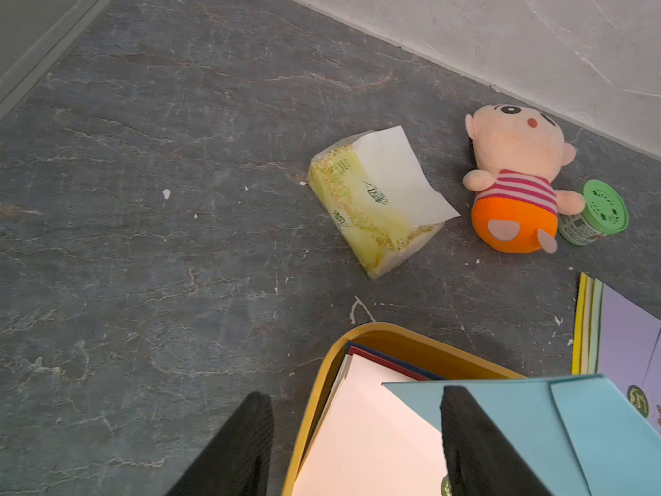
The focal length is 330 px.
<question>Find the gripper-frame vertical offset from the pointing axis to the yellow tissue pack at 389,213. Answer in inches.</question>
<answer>In the gripper frame, the vertical correction needed to align with the yellow tissue pack at 389,213 is 1.8 in down.</answer>
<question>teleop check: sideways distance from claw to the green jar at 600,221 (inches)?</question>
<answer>Roughly 11.5 in to the right for the green jar at 600,221.</answer>
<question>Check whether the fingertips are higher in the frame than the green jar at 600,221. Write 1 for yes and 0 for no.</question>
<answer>0.</answer>
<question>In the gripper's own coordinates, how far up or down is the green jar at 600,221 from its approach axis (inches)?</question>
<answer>For the arm to point straight at the green jar at 600,221, its up/down shift in the end effector's frame is 3.5 in down.</answer>
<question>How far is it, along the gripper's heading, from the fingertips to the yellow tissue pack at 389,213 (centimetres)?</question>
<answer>22.6 cm.</answer>
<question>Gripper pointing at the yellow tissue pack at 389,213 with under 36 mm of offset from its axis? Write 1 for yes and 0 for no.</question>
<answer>0</answer>
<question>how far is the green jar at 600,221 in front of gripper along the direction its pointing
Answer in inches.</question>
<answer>The green jar at 600,221 is 11.5 in ahead.</answer>
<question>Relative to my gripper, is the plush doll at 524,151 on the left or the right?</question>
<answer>It's right for the plush doll at 524,151.</answer>
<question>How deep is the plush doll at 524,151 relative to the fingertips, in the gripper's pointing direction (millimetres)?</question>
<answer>299 mm ahead.</answer>
